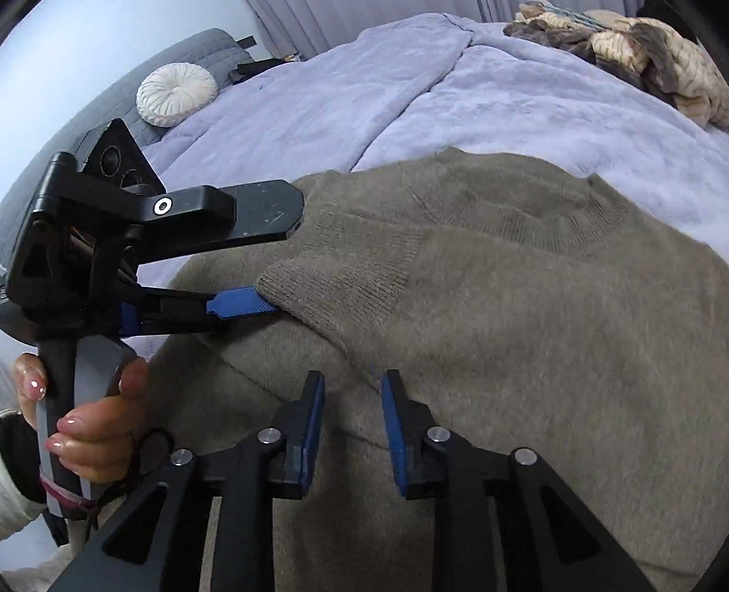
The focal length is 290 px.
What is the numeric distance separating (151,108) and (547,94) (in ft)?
4.339

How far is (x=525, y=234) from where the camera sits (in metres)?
0.152

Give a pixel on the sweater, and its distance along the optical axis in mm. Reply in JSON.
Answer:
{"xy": [525, 324], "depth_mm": 118}

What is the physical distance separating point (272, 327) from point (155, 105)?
1285 millimetres

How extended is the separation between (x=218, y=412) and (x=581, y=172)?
0.297 m

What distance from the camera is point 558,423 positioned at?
9.3 centimetres

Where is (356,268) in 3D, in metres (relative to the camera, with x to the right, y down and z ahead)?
(-0.004, -0.016, 0.167)

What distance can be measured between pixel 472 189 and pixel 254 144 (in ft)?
1.056

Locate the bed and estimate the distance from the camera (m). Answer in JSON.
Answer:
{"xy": [525, 110], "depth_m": 0.209}

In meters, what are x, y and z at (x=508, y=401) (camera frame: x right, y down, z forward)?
(0.061, 0.043, 0.106)

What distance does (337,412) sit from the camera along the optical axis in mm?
131

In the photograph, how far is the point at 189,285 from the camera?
205 millimetres

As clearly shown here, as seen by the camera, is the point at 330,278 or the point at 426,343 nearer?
the point at 426,343

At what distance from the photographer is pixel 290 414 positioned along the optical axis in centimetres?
8.8

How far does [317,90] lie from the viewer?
414mm

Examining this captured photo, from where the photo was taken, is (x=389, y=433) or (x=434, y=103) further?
(x=434, y=103)

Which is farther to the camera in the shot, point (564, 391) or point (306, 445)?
point (564, 391)

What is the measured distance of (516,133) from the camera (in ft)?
0.655

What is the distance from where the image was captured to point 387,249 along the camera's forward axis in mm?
170
